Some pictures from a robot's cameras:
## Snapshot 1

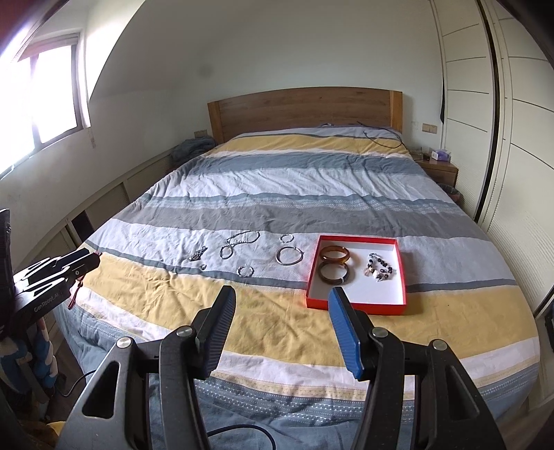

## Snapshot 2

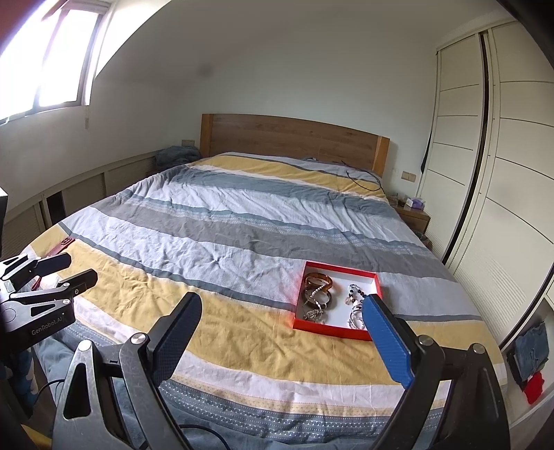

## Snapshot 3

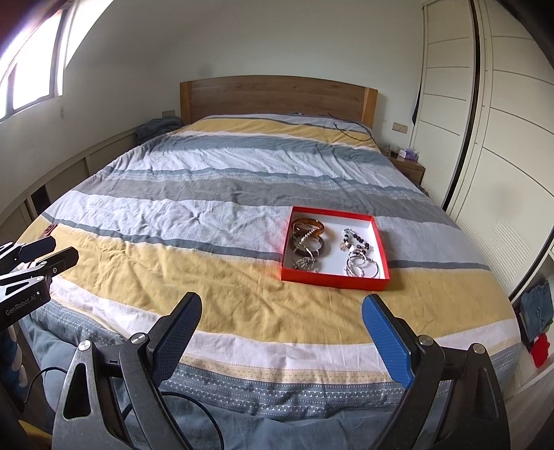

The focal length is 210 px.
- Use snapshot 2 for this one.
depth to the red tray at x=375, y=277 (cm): 55
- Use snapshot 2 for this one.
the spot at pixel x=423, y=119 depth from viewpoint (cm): 159
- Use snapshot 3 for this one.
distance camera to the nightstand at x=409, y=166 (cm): 158
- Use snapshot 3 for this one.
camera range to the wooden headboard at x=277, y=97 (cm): 162
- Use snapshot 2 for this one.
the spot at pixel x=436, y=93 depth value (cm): 141
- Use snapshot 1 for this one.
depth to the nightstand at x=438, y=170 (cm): 140
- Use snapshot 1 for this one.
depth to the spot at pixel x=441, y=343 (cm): 6
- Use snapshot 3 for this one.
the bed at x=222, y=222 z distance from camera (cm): 51
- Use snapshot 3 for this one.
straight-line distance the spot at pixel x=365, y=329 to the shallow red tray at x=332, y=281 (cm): 11
